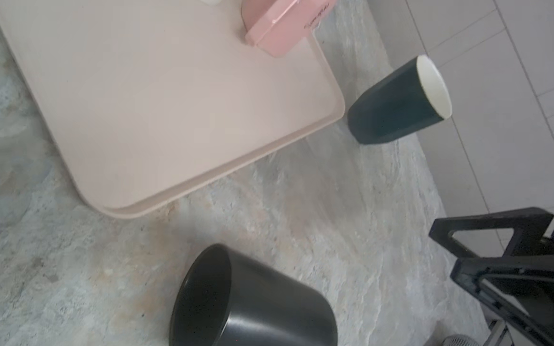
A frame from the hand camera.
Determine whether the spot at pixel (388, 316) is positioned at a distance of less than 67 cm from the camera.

yes

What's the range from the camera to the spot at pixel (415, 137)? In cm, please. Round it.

63 cm

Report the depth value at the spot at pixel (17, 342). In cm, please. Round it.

17 cm

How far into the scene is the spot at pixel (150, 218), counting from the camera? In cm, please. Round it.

24 cm

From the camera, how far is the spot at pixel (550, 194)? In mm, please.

589 mm

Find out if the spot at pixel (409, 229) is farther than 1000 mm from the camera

no

